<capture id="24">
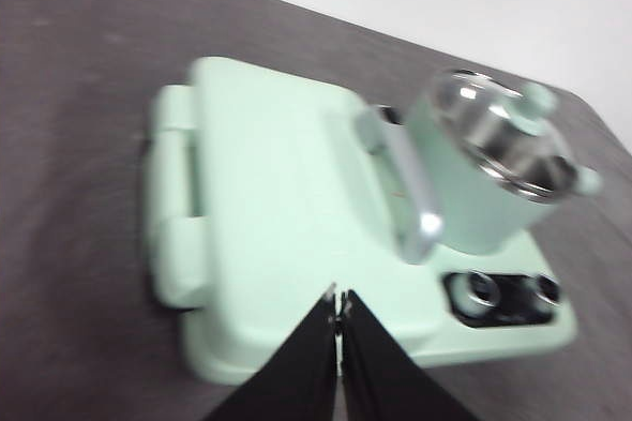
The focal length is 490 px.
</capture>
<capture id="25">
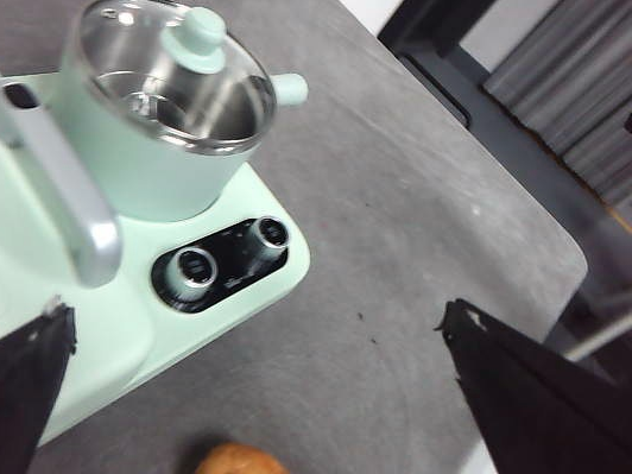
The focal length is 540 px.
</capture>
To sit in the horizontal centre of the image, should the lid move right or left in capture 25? right
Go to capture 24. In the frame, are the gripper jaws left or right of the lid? left
